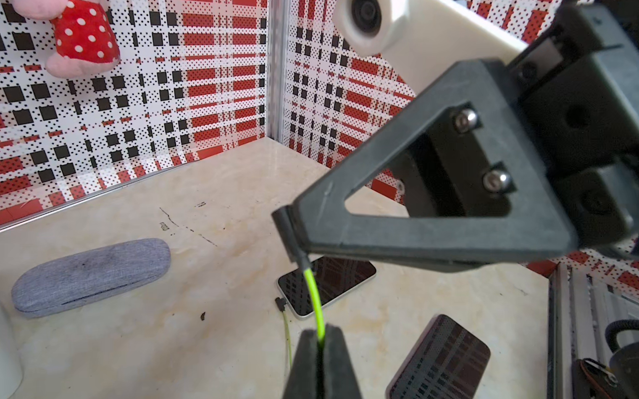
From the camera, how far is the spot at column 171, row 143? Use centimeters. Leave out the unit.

64.6

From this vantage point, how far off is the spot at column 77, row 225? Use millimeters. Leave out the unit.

459

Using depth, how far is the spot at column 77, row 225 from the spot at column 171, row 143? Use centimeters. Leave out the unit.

25.2

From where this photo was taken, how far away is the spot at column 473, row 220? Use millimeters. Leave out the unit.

85

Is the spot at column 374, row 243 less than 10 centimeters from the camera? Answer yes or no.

Yes.

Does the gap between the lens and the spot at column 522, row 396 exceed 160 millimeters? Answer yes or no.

Yes.

